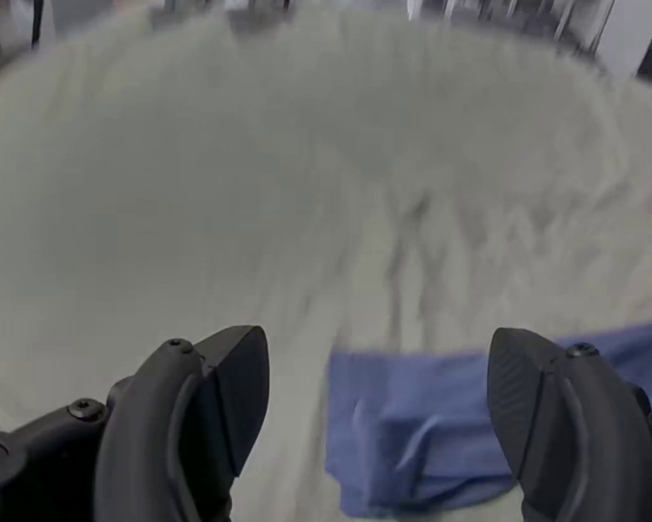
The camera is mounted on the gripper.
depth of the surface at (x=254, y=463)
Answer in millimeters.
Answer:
212 millimeters
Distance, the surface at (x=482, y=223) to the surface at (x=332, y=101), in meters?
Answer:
0.264 meters
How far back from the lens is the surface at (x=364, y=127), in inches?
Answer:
17.0 inches
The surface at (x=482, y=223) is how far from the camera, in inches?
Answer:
13.7 inches
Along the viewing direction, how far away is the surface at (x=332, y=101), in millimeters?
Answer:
461 millimeters
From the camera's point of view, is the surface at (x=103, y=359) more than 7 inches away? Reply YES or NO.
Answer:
YES
